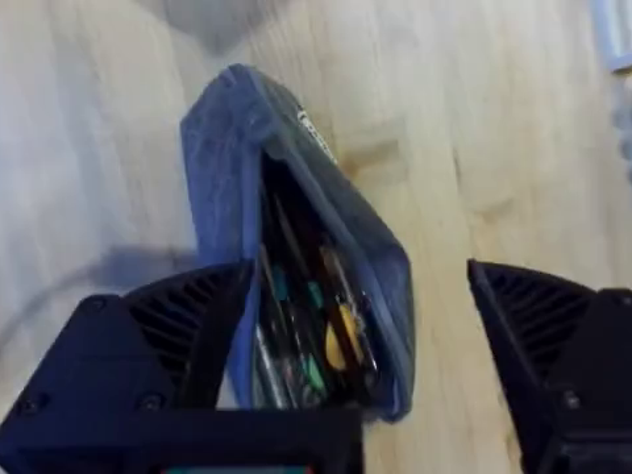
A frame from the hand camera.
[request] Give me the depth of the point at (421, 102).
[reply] The point at (421, 102) sits about 13.7 in away.
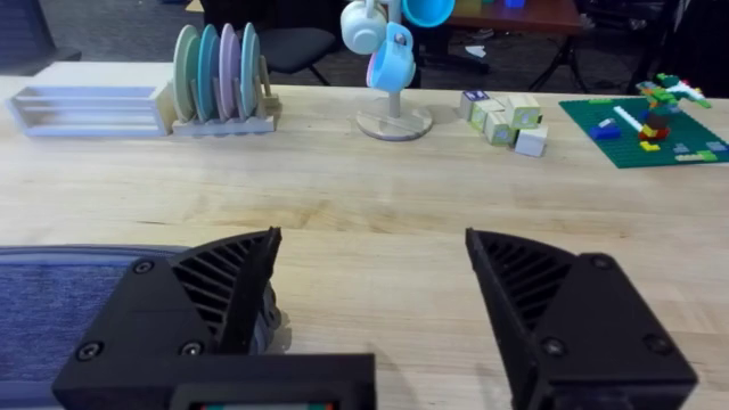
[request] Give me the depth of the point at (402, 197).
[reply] The point at (402, 197) sits about 17.6 in away.
